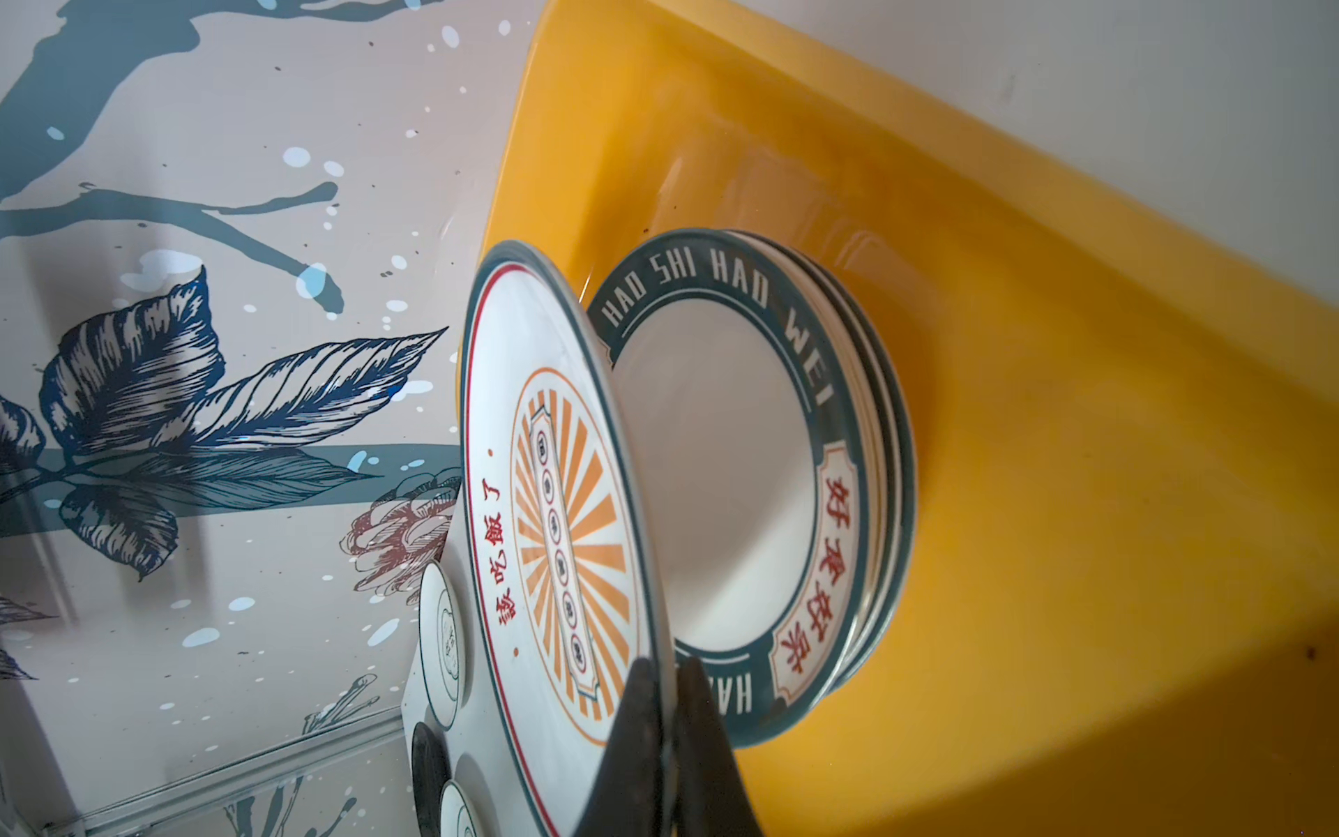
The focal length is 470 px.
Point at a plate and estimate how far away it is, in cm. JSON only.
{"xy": [736, 402], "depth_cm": 16.1}
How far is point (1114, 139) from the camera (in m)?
0.119
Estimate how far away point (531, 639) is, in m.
0.189
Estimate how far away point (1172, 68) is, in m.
0.111
